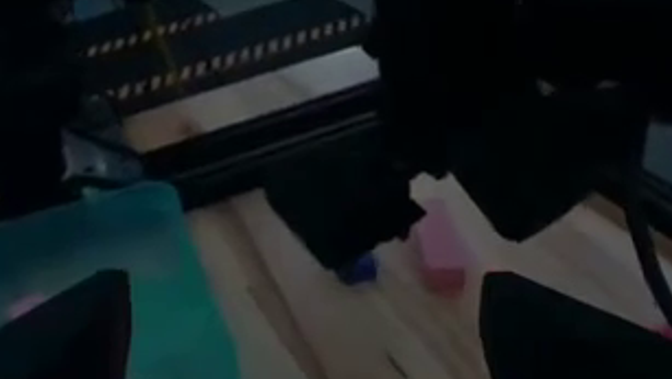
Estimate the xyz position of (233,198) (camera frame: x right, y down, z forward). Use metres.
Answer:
(-0.081, 0.007, 0.550)

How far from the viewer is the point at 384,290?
17.97 inches

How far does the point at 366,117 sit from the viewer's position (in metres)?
0.609

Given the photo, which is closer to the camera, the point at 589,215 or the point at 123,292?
the point at 123,292

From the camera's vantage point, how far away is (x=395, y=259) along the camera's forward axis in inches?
18.88

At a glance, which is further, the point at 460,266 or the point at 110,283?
the point at 460,266

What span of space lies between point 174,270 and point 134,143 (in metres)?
0.188

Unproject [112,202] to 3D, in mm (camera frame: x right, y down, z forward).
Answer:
(-148, 9, 457)

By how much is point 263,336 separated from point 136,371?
0.256ft

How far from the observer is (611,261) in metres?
0.465

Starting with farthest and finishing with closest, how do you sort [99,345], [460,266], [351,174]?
1. [460,266]
2. [351,174]
3. [99,345]

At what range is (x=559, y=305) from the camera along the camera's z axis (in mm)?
95

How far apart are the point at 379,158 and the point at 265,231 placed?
17.2 cm

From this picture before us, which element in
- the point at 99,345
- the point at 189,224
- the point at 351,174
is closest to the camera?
the point at 99,345

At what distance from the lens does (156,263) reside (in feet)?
1.555

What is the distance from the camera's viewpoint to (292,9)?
10.051ft

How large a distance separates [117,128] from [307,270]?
258mm

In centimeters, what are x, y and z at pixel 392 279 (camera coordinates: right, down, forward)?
(3.4, 5.7, 46.4)

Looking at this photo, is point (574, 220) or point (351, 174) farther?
point (574, 220)

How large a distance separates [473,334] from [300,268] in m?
0.120

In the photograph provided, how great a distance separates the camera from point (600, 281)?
451mm

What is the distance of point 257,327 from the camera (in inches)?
17.17

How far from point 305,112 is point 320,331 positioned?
9.33 inches
